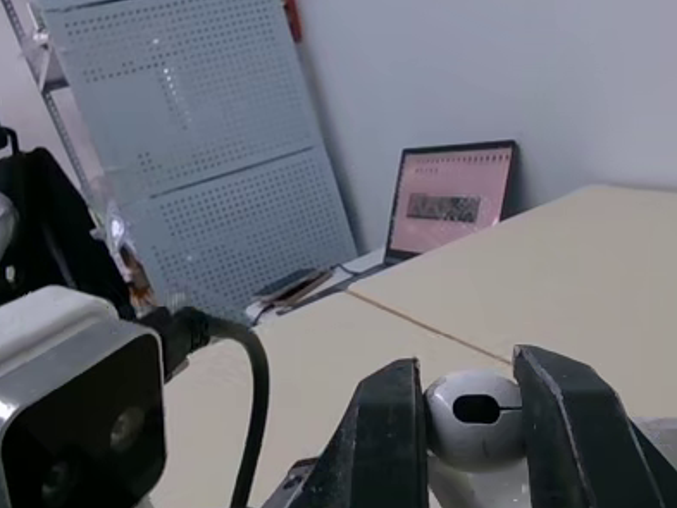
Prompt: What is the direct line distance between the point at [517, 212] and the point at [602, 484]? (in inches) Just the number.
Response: 38.8

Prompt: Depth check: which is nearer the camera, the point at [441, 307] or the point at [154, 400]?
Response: point at [154, 400]

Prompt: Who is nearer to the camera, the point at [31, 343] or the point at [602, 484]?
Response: point at [602, 484]

